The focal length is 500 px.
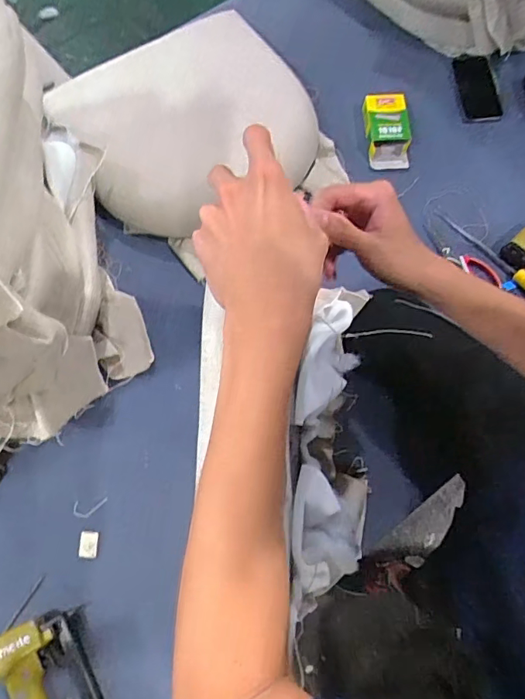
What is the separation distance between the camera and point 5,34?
0.572 metres

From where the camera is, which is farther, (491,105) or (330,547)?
(491,105)

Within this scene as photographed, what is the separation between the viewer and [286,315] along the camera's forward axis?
295 mm

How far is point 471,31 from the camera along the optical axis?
3.049 ft

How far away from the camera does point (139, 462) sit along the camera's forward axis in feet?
2.645

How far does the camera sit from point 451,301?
17.49 inches

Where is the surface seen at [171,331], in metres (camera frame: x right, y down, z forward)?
(-0.156, -0.031, 0.863)

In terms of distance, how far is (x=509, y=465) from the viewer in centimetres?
75.1

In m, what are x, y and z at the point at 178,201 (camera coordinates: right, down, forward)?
(-0.140, -0.246, 0.835)

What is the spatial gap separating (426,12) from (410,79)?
0.352ft

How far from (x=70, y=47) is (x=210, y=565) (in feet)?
8.567

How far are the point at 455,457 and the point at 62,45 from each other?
8.066 ft

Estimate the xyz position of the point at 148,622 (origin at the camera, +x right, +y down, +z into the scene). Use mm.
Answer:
(-169, 405, 743)

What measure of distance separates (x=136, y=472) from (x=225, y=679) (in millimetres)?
563

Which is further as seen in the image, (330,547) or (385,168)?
(385,168)

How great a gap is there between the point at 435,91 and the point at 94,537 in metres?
0.980

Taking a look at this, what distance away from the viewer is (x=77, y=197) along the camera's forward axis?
81.5cm

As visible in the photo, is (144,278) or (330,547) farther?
(144,278)

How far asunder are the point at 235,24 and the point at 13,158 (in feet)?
2.120

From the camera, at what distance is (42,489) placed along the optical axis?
30.39 inches

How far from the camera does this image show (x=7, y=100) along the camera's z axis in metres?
0.577
